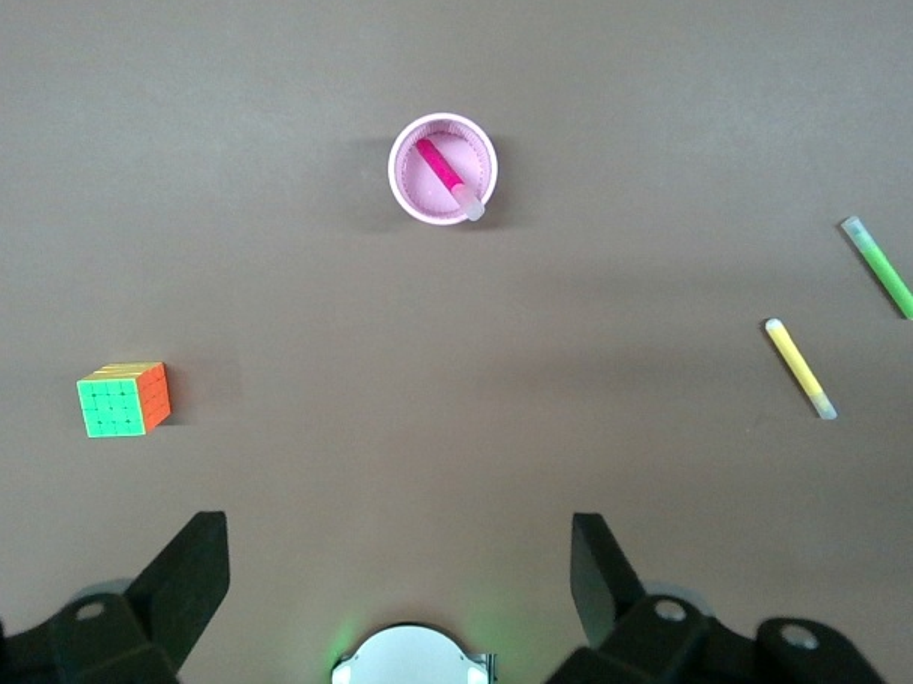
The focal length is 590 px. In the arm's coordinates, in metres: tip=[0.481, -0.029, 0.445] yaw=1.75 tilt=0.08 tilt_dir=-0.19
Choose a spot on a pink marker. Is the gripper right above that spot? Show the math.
Pink marker: pixel (467, 199)
Where the gripper would land: (438, 319)
Error right in the picture ≈ 0.029 m
Error up in the picture ≈ 0.116 m
Picture right, in the arm's axes = (cos(yaw), sin(yaw)) = (cos(1.75), sin(1.75)) = (-0.178, 0.984)
Picture up, in the arm's axes = (-sin(yaw), cos(yaw)) = (-0.984, -0.178)
Move = error right · picture right + error up · picture up = 0.029 · (-0.178, 0.984) + 0.116 · (-0.984, -0.178) = (-0.119, 0.008) m
New position = tip + move = (0.481, -0.029) + (-0.119, 0.008) = (0.362, -0.021) m
Length of the move = √((-0.119)² + 0.008²) = 0.119 m
Lined up (within 0.02 m)? 0.119 ≥ 0.02, so no
